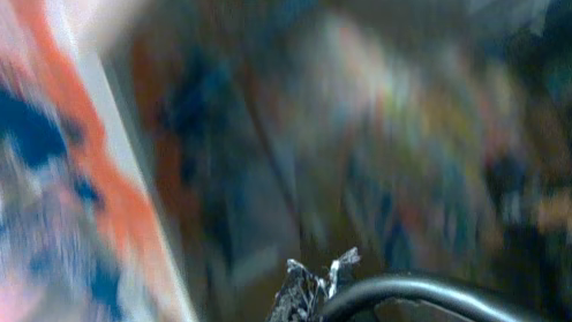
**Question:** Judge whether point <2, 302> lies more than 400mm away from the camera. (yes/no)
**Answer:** yes

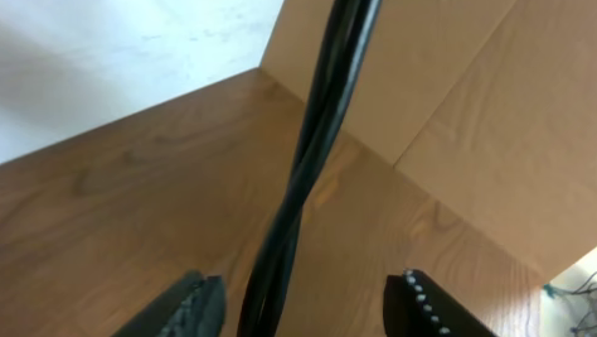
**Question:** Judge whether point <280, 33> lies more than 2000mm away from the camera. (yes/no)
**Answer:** no

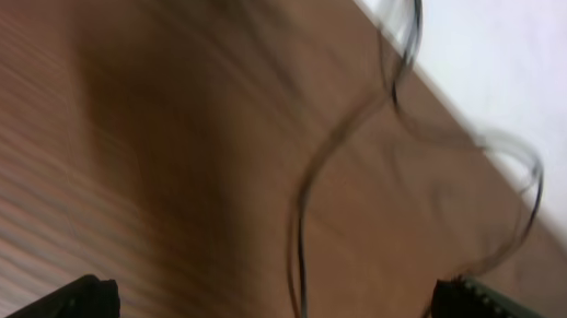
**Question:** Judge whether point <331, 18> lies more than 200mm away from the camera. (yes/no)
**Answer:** yes

